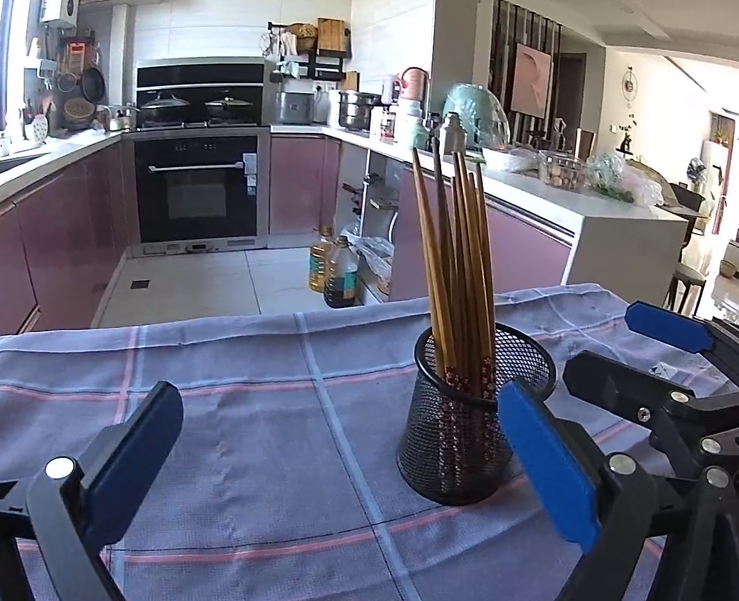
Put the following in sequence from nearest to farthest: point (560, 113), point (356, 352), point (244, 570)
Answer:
point (244, 570) → point (356, 352) → point (560, 113)

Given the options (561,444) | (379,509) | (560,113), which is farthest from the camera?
(560,113)

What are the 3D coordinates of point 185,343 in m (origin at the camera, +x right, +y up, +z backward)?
(-0.174, -0.043, -0.347)

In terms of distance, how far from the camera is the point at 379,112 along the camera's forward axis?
6.257ft

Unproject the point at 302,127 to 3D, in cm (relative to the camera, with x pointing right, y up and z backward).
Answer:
(-40.4, 106.7, -225.7)

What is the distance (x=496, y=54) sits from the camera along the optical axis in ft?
9.866

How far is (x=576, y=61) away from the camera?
3.502m

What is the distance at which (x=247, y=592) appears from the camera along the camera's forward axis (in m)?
0.165

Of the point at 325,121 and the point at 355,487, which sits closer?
the point at 355,487

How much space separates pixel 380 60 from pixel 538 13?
2.196 meters

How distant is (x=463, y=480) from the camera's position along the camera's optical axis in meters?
0.231

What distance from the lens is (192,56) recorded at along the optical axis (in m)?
2.173

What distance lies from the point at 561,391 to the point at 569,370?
0.805 feet

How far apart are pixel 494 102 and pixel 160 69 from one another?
2.136 metres

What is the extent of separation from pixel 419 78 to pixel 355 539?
6.193ft

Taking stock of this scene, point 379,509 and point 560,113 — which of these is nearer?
point 379,509

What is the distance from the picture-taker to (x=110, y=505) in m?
0.065

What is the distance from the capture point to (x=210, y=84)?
2.171 meters

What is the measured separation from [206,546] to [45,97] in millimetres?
2534

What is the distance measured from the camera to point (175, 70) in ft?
6.854

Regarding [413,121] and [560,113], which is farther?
[560,113]

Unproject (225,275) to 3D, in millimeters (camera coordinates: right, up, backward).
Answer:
(-813, 138, -2139)

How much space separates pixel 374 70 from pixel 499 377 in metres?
2.485
